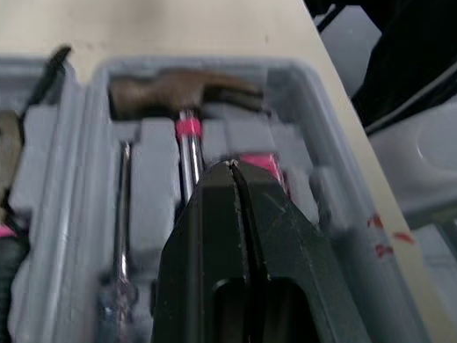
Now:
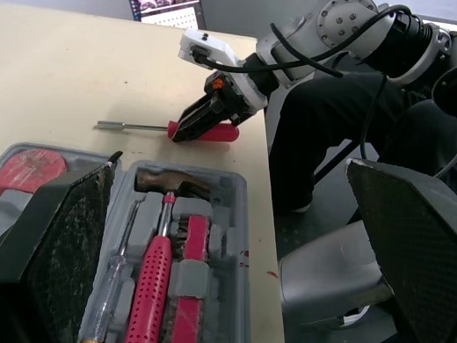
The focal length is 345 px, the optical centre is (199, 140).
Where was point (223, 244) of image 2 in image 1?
[320, 205]
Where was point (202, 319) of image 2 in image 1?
out of view
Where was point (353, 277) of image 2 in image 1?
[441, 187]
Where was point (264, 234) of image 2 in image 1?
[366, 163]
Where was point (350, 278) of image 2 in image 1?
[435, 188]
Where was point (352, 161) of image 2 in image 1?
on the gripper
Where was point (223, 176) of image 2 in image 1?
[272, 68]
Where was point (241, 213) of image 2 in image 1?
[330, 134]
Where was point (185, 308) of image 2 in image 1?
out of view
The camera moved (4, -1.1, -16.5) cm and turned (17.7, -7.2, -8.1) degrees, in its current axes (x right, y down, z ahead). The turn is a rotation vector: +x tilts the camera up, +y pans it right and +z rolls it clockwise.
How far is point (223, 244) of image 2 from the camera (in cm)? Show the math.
Match in image 1: (320, 205)
Lens distortion: small
Without the rotation = (320, 205) rotated by (-17.7, 7.2, 8.1) degrees = (370, 358)
Shift in x = 370 − 223 = 147 px
Pixels from centre = 370 − 199 = 171 px
Depth = (focal length × move right − pixels from centre × move ahead) ÷ shift = (345 × 4 − 171 × (-16.5)) ÷ 147 = (1380 − (-2821.5)) ÷ 147 = 4201.5 ÷ 147 = 28.6 cm
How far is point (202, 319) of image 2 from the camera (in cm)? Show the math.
Match in image 1: out of view, so can't triangulate
Estimated depth ≈ 23.5 cm
